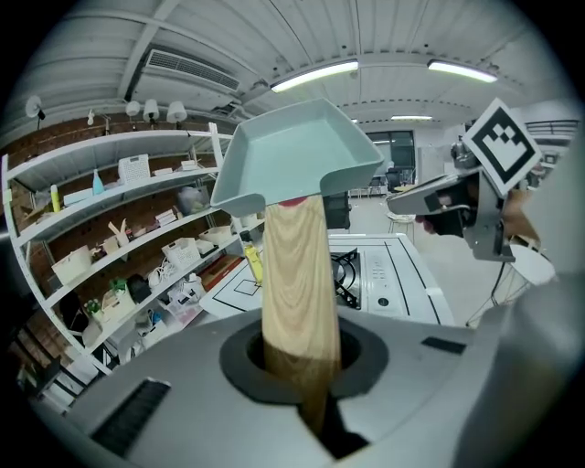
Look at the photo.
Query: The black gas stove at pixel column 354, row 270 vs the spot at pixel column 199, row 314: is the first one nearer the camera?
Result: Yes
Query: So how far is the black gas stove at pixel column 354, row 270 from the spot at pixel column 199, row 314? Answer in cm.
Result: About 172.6 cm apart.
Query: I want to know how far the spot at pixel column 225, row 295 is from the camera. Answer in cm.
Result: 45.9 cm from the camera.
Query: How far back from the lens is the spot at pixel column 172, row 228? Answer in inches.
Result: 39.0 in, roughly.
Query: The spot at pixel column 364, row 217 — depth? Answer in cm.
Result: Maybe 324.5 cm.
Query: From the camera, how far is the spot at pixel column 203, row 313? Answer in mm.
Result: Its depth is about 1263 mm.
